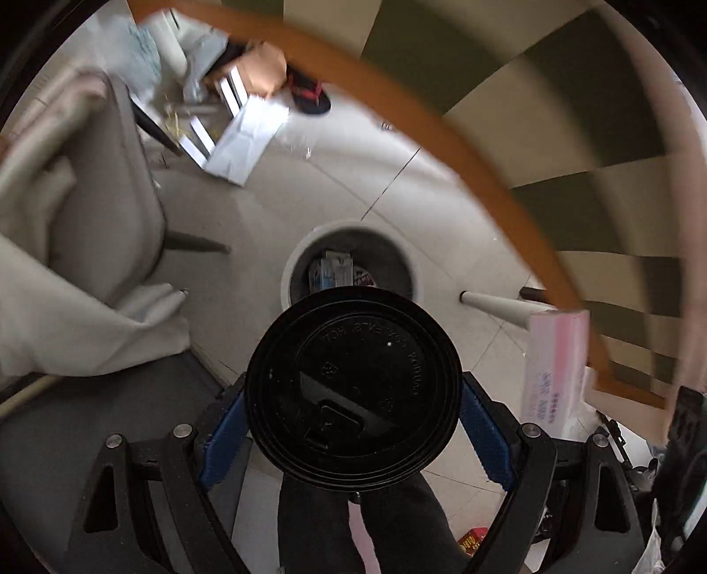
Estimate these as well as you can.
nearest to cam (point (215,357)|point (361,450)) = point (361,450)
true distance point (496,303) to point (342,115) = 26.4 inches
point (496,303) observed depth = 25.0 inches
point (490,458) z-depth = 3.0 inches
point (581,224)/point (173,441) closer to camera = point (173,441)
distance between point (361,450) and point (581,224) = 7.9 inches
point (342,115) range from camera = 25.7 inches
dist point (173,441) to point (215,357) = 28.5 inches
